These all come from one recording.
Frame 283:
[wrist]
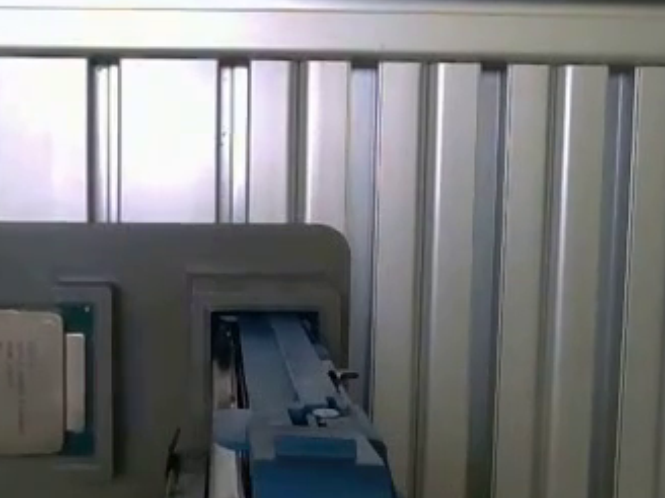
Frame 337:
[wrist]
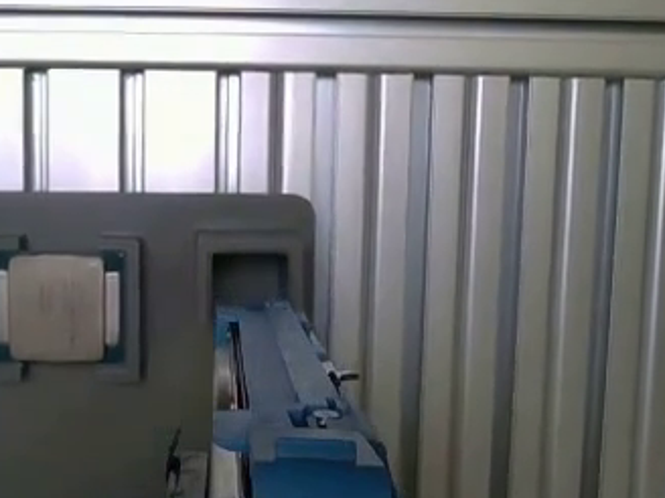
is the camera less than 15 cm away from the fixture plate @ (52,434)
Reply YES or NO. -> NO.
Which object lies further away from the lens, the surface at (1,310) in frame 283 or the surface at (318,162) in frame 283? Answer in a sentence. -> The surface at (318,162) in frame 283 is deeper.
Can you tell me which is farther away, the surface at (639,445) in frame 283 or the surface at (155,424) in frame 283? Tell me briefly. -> Probably the surface at (639,445) in frame 283.
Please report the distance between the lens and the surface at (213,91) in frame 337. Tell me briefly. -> Estimated at 32 cm.
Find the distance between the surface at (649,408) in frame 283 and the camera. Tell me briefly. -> Around 27 cm.
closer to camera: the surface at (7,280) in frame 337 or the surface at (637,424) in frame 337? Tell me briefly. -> Should be the surface at (7,280) in frame 337.
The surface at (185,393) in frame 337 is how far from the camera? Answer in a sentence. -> I'd say 32 cm.
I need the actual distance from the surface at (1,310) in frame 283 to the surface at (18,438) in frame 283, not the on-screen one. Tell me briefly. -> 4 cm or so.
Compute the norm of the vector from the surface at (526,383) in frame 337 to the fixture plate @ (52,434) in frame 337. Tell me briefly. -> Roughly 20 cm in a straight line.
